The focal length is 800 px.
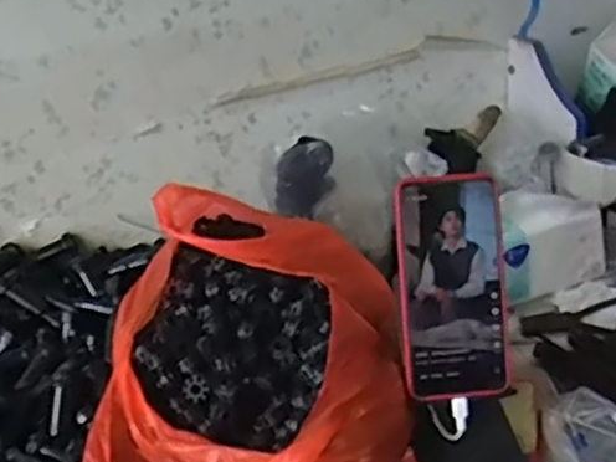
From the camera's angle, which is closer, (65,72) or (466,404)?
(466,404)

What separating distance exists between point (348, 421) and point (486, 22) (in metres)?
0.58

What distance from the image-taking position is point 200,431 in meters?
0.57

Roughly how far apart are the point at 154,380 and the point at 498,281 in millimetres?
262

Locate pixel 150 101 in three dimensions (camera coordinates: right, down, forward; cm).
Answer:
(-15.9, -13.2, 82.8)

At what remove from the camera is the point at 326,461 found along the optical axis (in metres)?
0.54

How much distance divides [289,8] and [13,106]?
296 millimetres

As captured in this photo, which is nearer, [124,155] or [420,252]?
[420,252]

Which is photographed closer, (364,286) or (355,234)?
(364,286)

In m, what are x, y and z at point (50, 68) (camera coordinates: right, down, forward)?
(-0.240, -0.152, 0.767)

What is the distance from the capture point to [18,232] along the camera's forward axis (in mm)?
824

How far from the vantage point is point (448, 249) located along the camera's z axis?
1.904 feet

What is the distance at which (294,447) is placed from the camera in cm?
53.3

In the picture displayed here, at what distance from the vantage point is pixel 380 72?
3.006ft

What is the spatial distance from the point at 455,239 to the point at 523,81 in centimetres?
46.1

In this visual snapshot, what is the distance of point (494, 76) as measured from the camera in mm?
991

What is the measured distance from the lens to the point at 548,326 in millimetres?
799

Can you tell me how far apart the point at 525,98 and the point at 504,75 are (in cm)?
4.0

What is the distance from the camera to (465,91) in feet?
3.26

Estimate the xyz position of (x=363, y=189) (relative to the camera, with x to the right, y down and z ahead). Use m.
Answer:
(0.058, -0.043, 0.825)

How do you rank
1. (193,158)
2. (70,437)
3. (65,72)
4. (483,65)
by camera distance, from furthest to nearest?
(483,65) > (193,158) > (65,72) > (70,437)

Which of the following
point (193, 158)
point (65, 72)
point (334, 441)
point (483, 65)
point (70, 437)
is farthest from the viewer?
point (483, 65)

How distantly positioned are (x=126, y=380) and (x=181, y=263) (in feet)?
0.39
